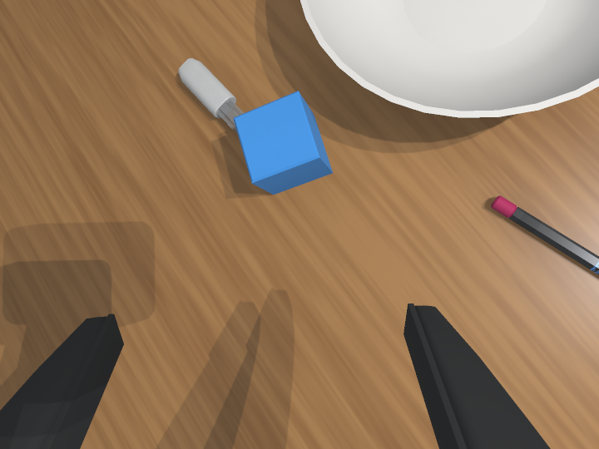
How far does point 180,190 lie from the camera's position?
274 mm

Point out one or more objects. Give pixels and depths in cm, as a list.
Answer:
- cube (282, 144): 21.9 cm
- plug (210, 91): 26.3 cm
- pencil (547, 234): 21.1 cm

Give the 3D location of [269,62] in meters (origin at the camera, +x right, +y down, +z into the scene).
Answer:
(-0.019, -0.100, 0.267)

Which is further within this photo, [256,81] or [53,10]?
[53,10]

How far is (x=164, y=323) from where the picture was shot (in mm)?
267

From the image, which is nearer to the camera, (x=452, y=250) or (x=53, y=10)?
(x=452, y=250)

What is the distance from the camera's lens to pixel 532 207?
220mm

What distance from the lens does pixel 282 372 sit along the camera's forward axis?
0.245 m

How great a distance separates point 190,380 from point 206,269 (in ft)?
0.217

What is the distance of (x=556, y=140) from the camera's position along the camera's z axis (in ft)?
0.724

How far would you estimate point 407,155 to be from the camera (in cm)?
24.0

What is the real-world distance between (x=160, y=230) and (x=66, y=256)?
73 mm

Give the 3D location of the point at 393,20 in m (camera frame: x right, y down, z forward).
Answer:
(0.053, -0.115, 0.244)

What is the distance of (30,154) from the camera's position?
30.9 centimetres

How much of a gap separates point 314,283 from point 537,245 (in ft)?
0.384

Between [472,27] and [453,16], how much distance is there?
1.2 cm

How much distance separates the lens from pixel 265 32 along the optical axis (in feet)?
0.886

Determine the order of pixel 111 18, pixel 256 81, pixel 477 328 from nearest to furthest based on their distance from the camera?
pixel 477 328
pixel 256 81
pixel 111 18
